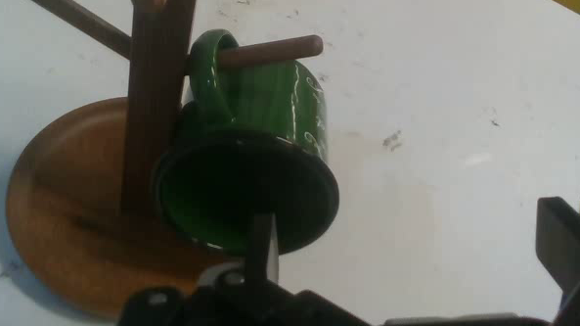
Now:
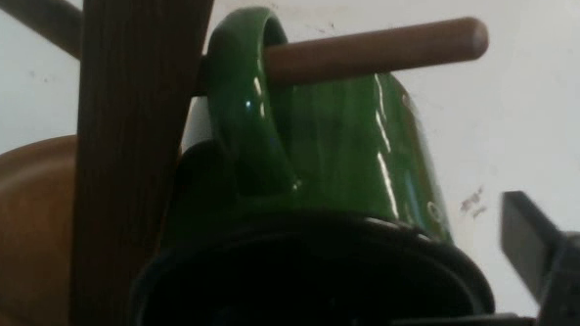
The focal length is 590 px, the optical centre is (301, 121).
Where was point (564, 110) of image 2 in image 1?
[475, 71]
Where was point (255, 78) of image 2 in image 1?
[212, 68]
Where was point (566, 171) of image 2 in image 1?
[468, 117]
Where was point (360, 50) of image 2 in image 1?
[264, 52]
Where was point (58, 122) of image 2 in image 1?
[101, 90]
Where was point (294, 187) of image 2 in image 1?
[232, 120]
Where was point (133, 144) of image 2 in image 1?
[156, 101]
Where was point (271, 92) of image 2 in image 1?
[219, 74]
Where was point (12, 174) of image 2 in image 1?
[79, 123]
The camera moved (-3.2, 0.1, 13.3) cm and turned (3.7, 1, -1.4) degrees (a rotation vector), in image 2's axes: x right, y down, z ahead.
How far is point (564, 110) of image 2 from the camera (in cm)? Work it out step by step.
Match in image 1: (475, 71)
Lens distortion: small
Corrected for the turn = (475, 71) rotated by (-3.7, -1, 1.4) degrees = (464, 113)
Parallax in x = 464 − 564 = -100 px
Pixels from centre = 464 − 301 = 163 px
Depth = (focal length × move right − pixels from centre × move ahead) ÷ parallax = (590 × (-3.2) − 163 × 13.3) ÷ (-100) = (-1888 − 2167.9) ÷ (-100) = -4055.9 ÷ (-100) = 40.6 cm
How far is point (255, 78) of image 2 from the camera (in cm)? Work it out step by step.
Match in image 1: (212, 68)
Lens distortion: small
Corrected for the turn = (212, 68) rotated by (-3.7, -1, 1.4) degrees = (203, 104)
Parallax in x = 203 − 255 = -52 px
Pixels from centre = 203 − 301 = -98 px
Depth = (focal length × move right − pixels from centre × move ahead) ÷ parallax = (590 × (-3.2) − (-98) × 13.3) ÷ (-52) = (-1888 − (-1303.4)) ÷ (-52) = -584.6 ÷ (-52) = 11.2 cm
